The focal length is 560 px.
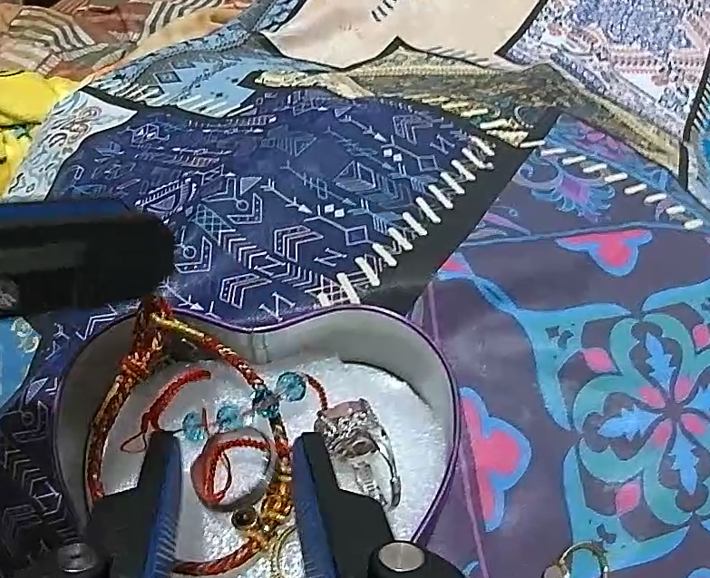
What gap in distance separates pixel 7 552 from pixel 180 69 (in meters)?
0.295

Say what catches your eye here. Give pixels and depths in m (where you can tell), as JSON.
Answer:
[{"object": "small gold ring", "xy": [578, 563]}, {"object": "heart-shaped tin", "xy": [432, 390], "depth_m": 0.136}, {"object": "patchwork bedspread", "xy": [655, 295], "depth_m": 0.182}]

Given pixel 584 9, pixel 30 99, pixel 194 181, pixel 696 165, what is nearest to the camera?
pixel 194 181

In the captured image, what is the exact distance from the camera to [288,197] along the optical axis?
0.688 feet

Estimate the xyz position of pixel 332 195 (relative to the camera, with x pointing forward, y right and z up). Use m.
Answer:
(0.210, -0.008, 0.035)

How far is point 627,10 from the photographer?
1.508ft

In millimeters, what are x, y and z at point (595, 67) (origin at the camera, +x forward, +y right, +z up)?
(407, 206, 178)

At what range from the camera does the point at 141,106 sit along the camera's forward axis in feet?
1.024

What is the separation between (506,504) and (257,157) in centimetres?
15.6

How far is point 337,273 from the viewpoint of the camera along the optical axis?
18.3 centimetres

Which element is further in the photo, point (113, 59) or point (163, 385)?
point (113, 59)

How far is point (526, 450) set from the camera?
0.158 metres

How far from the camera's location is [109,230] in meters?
0.096

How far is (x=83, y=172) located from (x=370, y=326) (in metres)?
0.196

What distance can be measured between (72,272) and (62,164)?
0.231 metres

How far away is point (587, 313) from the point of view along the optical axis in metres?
0.179

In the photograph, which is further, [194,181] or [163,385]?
[194,181]

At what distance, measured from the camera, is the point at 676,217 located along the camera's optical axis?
0.207 meters
